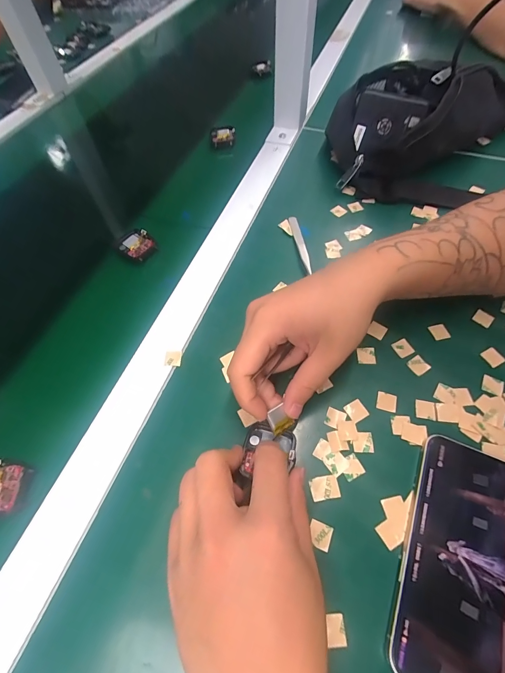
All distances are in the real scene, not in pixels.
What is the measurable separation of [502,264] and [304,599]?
0.278 m

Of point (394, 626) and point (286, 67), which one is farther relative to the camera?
point (286, 67)

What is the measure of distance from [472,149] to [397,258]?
0.362 meters

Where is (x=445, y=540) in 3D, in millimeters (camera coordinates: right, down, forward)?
(125, 133, 211)

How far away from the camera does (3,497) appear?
234 millimetres

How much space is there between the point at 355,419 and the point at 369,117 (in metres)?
0.344

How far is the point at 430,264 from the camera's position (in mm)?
246

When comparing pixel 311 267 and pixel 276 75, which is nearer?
pixel 311 267

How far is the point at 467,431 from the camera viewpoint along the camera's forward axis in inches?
9.96

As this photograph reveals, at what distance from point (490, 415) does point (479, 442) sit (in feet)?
0.085

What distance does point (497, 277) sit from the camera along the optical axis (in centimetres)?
27.3

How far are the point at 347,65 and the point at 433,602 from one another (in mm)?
1054

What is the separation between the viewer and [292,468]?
23.2 centimetres

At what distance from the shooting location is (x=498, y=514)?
21.8 cm

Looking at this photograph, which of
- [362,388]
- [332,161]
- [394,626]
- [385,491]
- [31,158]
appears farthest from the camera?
[31,158]

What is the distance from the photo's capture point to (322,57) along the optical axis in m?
0.752

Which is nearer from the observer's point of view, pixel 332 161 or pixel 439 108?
pixel 439 108

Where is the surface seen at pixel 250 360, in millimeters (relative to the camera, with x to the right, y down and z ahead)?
(-1, 16, 217)

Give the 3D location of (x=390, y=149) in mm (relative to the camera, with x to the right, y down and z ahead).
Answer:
(157, -213, 370)

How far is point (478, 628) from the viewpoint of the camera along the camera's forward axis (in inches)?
7.40

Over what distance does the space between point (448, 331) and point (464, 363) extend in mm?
33

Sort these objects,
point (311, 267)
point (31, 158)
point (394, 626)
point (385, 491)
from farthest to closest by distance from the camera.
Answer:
point (31, 158)
point (311, 267)
point (385, 491)
point (394, 626)

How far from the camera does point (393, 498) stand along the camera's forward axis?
0.231 meters
